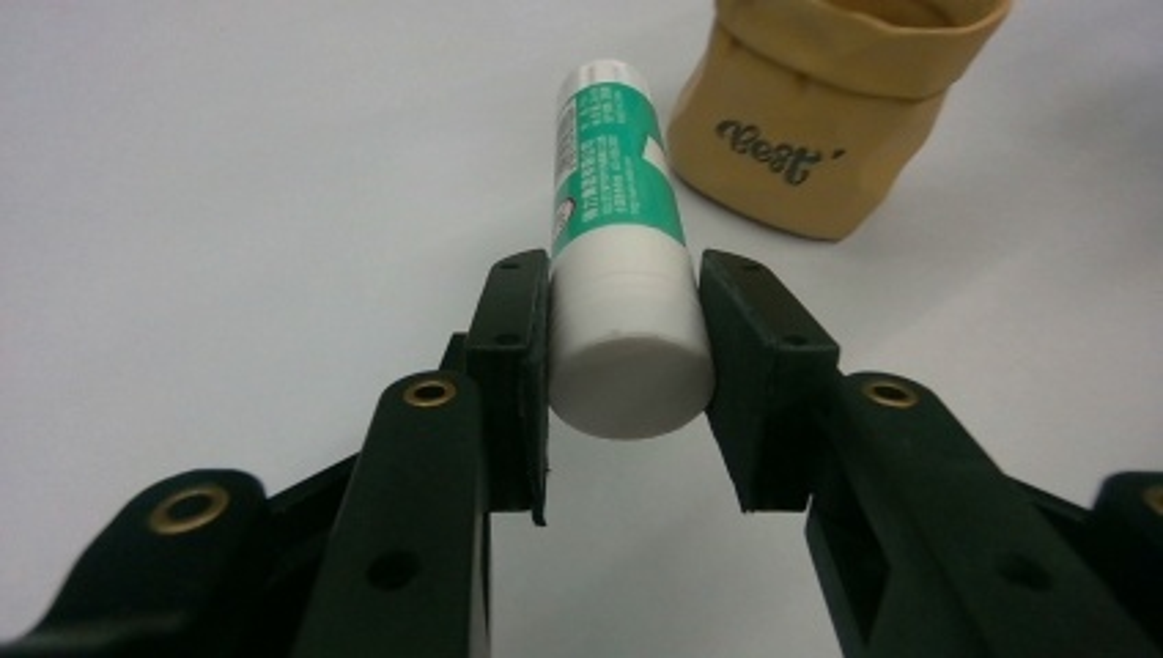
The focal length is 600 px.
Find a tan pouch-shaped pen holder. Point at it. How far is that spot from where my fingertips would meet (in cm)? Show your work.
Where the fingertips would meet: pixel (633, 340), depth ≈ 11.2 cm
Tan pouch-shaped pen holder: pixel (826, 75), depth ≈ 16.1 cm
Ahead = object depth - fingertip depth = 16.1 - 11.2 = 4.9 cm
Right of the fingertips ≈ 5.7 cm
Down from the fingertips ≈ -7.1 cm
Total distance = √(ahead² + right² + down²) = √(4.9² + 5.7² + (-7.1)²) = 10.3 cm
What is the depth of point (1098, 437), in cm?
17.0
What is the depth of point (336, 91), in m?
0.250
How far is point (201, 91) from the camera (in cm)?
24.8
